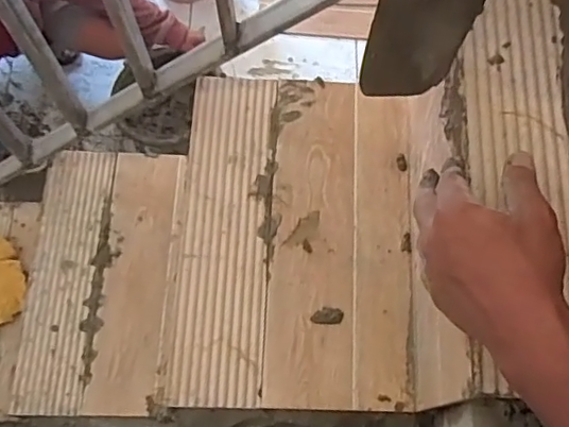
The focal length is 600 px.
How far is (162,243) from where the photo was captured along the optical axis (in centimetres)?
94.2

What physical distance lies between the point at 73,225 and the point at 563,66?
2.377 ft

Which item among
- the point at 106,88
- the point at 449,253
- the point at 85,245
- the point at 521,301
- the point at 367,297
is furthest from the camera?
the point at 106,88

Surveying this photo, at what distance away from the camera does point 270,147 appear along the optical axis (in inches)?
29.04

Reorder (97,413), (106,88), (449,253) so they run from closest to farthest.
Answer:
(449,253) → (97,413) → (106,88)

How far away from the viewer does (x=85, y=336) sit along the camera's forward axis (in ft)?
2.90

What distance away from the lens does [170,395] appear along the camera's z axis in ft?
2.10

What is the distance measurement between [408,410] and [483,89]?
13.38 inches

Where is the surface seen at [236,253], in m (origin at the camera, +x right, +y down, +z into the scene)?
(-0.053, 0.046, 0.690)

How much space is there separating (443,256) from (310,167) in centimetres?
35.6

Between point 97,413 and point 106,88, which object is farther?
point 106,88

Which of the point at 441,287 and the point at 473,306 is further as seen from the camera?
the point at 441,287

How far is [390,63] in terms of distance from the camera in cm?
48.9

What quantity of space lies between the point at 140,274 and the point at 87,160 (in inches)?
7.96

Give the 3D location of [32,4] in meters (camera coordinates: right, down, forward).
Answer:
(-0.552, -0.459, 1.391)

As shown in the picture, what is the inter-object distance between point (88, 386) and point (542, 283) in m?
0.69

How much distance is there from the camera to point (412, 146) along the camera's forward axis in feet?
2.31

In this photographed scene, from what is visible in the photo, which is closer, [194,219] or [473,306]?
[473,306]

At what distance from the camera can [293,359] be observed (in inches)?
25.44

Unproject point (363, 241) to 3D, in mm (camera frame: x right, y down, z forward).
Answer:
(93, 33, 689)

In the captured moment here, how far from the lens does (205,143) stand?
73.7cm

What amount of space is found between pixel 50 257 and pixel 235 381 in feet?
1.40

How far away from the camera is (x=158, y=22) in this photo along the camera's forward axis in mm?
1512
